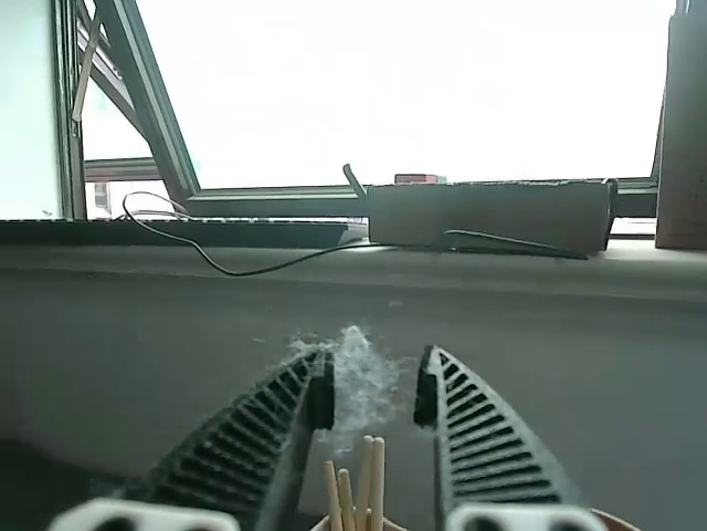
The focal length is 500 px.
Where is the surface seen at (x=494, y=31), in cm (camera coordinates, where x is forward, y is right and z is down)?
(66.5, 17.0, -31.1)

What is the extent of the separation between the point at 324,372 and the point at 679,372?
353mm

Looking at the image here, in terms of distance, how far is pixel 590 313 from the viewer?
15.04 inches

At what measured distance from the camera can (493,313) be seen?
0.41 metres

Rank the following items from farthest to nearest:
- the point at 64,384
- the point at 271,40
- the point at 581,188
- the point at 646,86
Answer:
1. the point at 271,40
2. the point at 646,86
3. the point at 64,384
4. the point at 581,188

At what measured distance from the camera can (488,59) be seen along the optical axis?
68.4 cm

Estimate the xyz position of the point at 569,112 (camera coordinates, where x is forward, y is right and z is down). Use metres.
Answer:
(0.690, 0.280, -0.212)

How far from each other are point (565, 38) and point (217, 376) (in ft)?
1.94

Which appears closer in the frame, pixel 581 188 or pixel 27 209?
pixel 581 188

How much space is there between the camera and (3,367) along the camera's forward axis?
2.023 ft

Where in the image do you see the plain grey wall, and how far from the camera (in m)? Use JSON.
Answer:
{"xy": [134, 321], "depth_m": 0.539}

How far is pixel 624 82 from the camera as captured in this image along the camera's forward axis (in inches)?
25.57

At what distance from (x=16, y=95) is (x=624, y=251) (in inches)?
28.74

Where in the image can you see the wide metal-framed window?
(409,90)

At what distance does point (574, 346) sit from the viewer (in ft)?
1.28

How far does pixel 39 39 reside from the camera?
66.8 cm

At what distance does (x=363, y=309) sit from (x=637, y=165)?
495mm

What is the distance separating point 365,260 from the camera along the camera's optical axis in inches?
16.18

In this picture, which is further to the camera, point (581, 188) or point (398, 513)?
point (398, 513)
